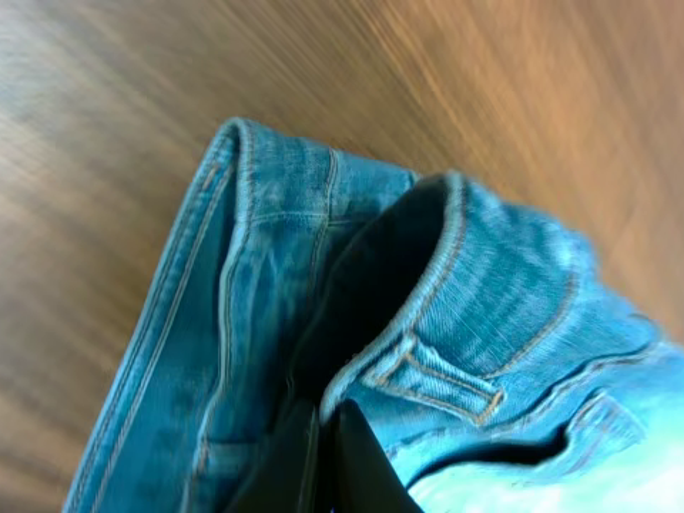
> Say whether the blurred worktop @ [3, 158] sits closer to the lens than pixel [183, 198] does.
yes
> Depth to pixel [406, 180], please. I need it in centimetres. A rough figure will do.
approx. 20cm
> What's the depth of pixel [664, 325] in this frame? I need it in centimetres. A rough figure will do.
approx. 39cm
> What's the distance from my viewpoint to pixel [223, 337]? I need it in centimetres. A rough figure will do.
approx. 16cm
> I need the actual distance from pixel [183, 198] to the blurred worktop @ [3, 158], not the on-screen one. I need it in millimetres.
approx. 50mm
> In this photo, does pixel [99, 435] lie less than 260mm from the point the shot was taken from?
yes
